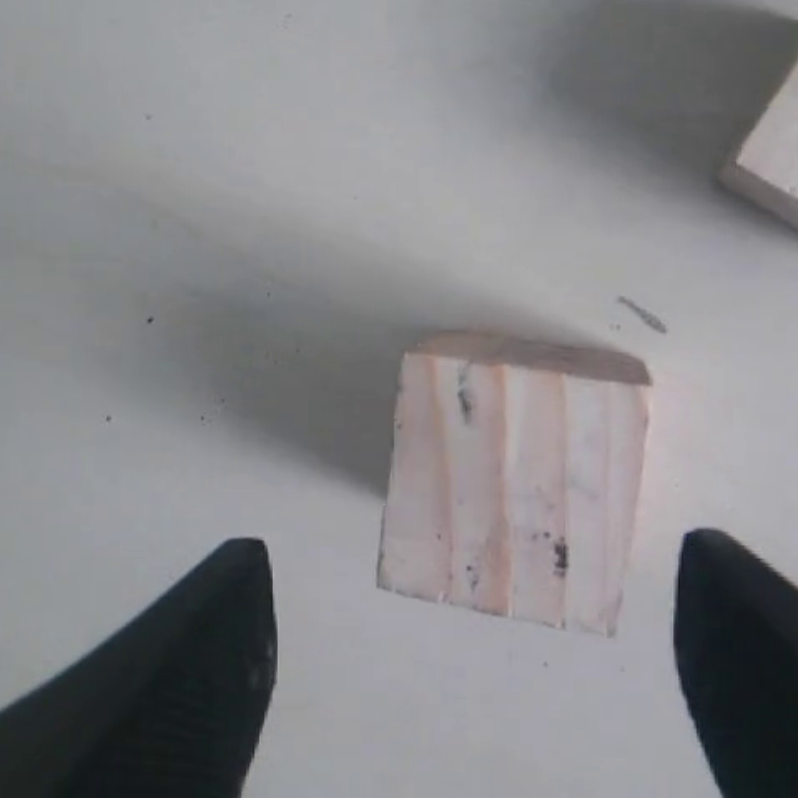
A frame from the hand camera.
Lateral offset, tool tip to the small cube near column 512, row 497?
8 millimetres to the right
Along the tool's pointing axis, how far past the tip is the small cube near column 512, row 497?
41 millimetres
